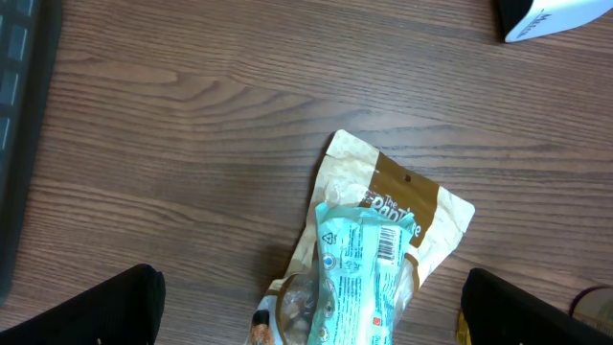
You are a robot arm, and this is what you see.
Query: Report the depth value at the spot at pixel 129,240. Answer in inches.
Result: 11.7
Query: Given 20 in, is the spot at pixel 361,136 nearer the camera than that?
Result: yes
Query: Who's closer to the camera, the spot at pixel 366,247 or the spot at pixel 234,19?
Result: spot at pixel 366,247
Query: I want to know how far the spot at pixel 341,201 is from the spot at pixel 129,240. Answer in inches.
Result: 8.2
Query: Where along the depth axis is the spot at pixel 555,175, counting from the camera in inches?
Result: 11.7
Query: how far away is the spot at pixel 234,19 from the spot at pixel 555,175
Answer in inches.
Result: 13.5
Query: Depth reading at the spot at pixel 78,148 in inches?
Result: 11.7
